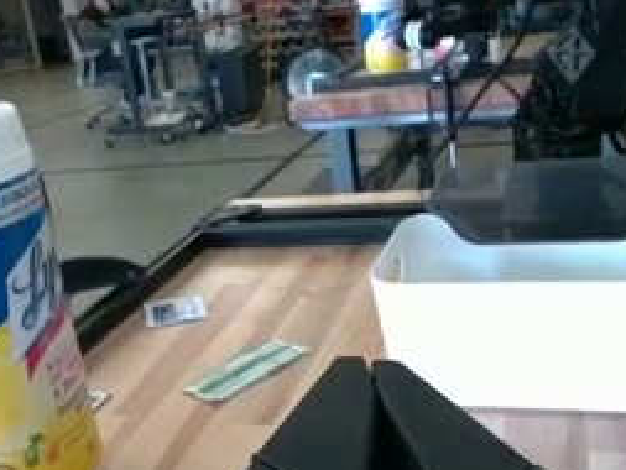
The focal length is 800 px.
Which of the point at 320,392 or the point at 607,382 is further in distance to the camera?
the point at 607,382

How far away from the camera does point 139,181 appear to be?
13.222ft

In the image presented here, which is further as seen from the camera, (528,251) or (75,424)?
(528,251)

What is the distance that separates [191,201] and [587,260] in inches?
121.43

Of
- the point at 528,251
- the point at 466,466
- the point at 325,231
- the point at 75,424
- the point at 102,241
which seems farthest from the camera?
the point at 102,241

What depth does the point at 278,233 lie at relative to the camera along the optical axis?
80.5 centimetres

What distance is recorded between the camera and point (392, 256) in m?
0.51

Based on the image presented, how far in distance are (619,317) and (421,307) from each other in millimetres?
102

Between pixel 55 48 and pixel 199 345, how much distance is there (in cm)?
502.5

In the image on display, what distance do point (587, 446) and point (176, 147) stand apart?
14.736ft

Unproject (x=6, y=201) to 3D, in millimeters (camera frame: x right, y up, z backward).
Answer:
(-138, 15, -361)

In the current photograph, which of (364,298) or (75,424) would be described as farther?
(364,298)

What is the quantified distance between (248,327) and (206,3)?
15.466 feet

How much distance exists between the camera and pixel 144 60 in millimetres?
4925

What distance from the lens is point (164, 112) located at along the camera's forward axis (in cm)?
493.6

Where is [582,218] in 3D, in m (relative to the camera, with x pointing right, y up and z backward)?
(0.184, 0.010, -0.548)

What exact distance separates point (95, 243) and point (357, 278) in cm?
258.8

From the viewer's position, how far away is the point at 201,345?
60.2 cm

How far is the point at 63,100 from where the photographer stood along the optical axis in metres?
5.07

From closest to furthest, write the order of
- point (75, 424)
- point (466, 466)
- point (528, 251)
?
point (466, 466) → point (75, 424) → point (528, 251)

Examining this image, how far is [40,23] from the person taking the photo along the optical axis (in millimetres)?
5129

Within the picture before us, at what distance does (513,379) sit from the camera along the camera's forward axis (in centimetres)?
43.8

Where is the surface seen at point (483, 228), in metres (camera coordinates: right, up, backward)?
(0.118, 0.004, -0.558)
